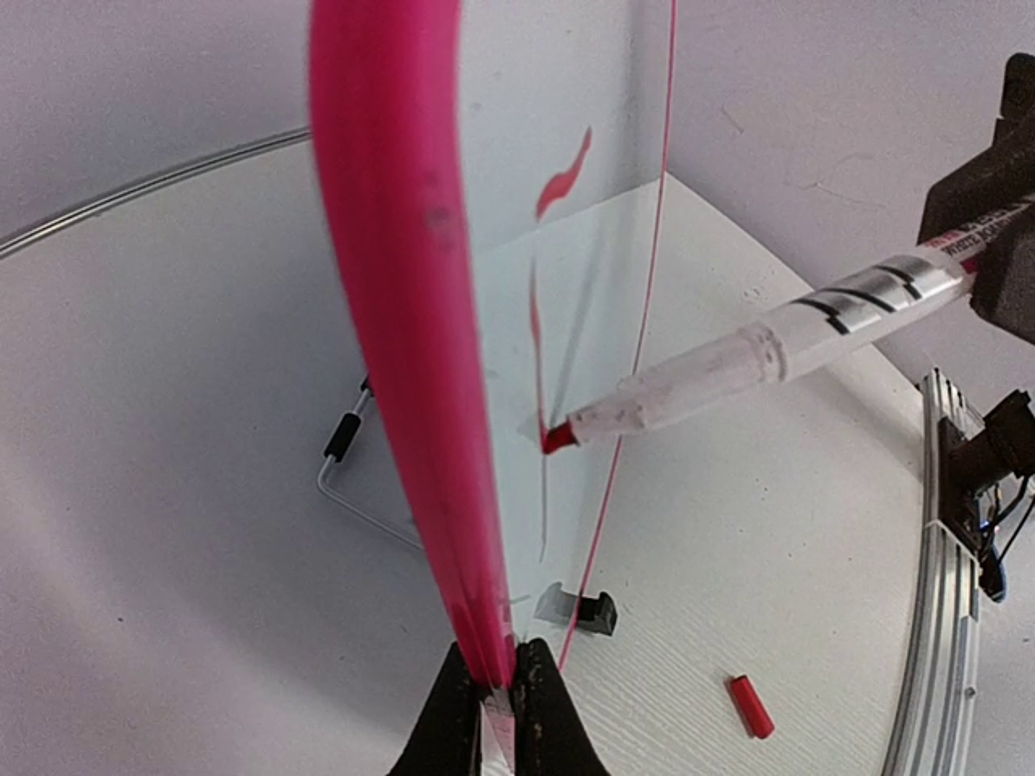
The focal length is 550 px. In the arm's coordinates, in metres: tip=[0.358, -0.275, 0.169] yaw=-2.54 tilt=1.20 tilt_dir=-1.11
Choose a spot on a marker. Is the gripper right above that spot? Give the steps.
Marker: pixel (878, 299)
Going straight down, the gripper lands at: (385, 727)
Offset right in the image: about 0.031 m
Offset up in the image: about 0.027 m
Image right, in the arm's axes = (cos(yaw), sin(yaw)) = (cos(-2.54), sin(-2.54)) = (-0.824, -0.566)
Image up, in the arm's axes = (-sin(yaw), cos(yaw)) = (0.566, -0.824)
Move = offset right * image right + offset up * image up = 0.031 * (-0.824, -0.566) + 0.027 * (0.566, -0.824) = (-0.010, -0.040) m
New position = tip + move = (0.358, -0.275) + (-0.010, -0.040) = (0.348, -0.315) m
Length of the move = sqrt((-0.010)^2 + (-0.040)^2) = 0.041 m
Lined up (within 0.02 m)? 0.041 >= 0.02, so no
